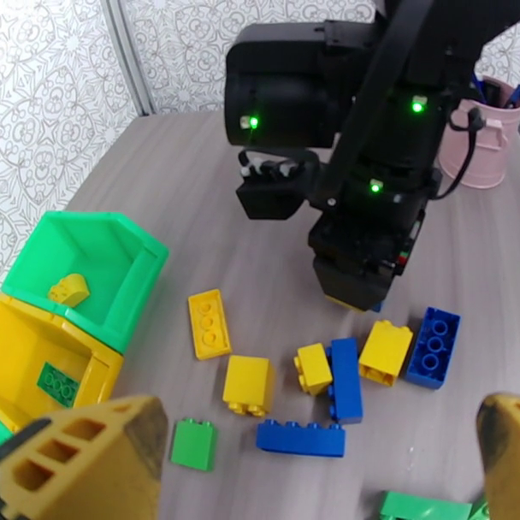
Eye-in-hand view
Q1. Say how far the tool tip is from the long blue brick seen at 300,438. Measure in millimetres. Reply in plain English.
A1. About 162 mm straight-line.

Q2. Left or right: where is the green brick seen at 62,385 relative to the jaws? Reply in plain English.
A2. Left!

